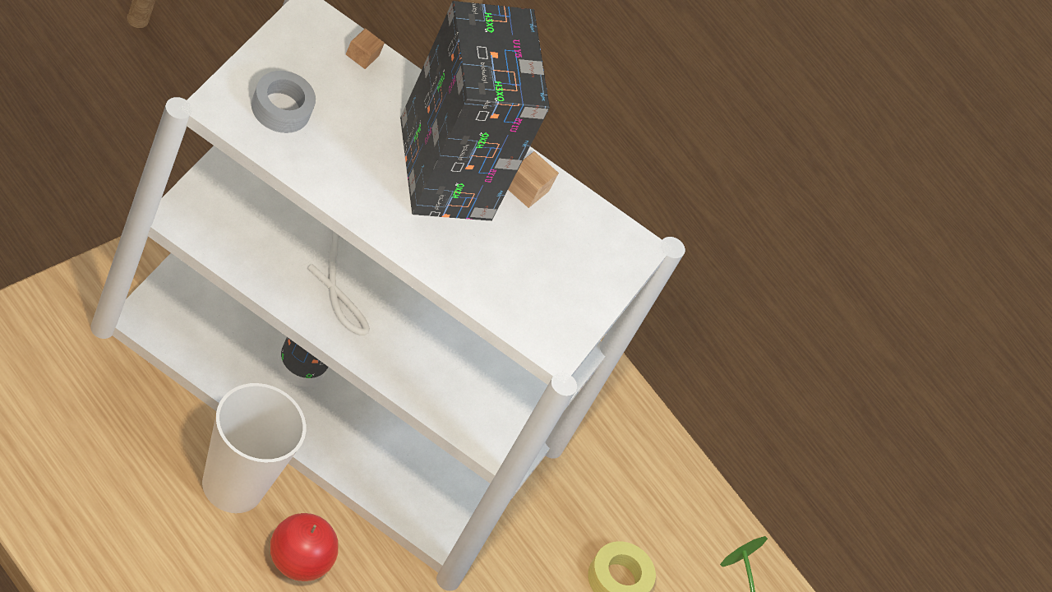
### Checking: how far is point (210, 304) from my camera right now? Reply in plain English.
8.8 ft or so.

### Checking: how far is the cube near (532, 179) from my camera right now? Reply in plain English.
7.9 ft or so.

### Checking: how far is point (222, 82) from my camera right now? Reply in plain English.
7.9 ft or so.

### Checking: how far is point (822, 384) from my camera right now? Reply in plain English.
12.3 ft or so.

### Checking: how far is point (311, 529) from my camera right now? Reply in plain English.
8.3 ft or so.

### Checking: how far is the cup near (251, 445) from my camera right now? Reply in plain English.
8.5 ft or so.

